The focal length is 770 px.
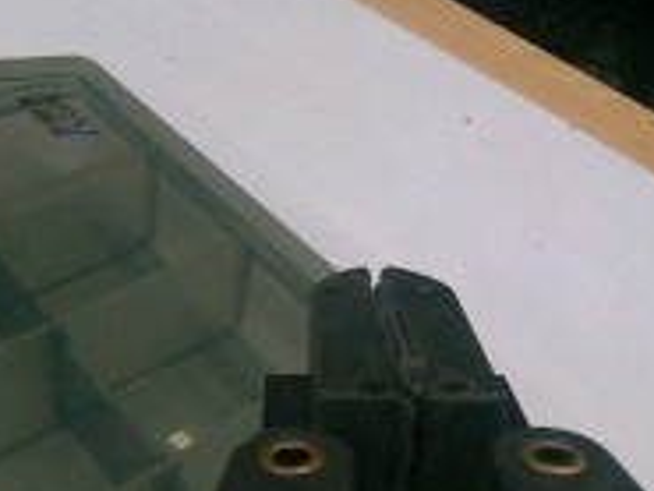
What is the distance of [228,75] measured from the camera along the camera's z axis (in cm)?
36.8

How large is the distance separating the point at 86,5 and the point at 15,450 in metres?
0.264

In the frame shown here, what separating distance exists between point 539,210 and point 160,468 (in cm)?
22.0

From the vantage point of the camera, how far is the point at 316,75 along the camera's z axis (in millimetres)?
381

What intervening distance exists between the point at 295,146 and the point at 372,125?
4.4 cm

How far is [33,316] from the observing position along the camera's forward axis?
0.199 m

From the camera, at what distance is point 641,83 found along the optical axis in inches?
63.04

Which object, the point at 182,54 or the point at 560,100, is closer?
the point at 182,54

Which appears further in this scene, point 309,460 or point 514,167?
point 514,167

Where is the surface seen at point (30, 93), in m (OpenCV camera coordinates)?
(-0.098, -0.050, 0.254)

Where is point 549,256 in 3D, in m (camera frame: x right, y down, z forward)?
(0.089, 0.005, 0.310)

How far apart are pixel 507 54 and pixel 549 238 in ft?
0.654

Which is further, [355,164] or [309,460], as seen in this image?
[355,164]

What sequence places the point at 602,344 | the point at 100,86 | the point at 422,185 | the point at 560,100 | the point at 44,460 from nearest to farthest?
the point at 44,460, the point at 100,86, the point at 602,344, the point at 422,185, the point at 560,100

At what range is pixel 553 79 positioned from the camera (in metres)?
0.469

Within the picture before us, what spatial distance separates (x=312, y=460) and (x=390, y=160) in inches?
10.95

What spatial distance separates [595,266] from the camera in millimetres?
310

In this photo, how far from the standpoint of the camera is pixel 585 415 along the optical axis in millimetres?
252

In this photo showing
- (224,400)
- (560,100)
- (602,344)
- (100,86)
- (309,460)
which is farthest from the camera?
(560,100)

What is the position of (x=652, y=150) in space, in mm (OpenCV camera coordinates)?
(178, -52, 428)

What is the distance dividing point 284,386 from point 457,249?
0.731 ft

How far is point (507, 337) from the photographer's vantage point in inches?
10.70

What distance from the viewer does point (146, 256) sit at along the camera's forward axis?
0.880ft
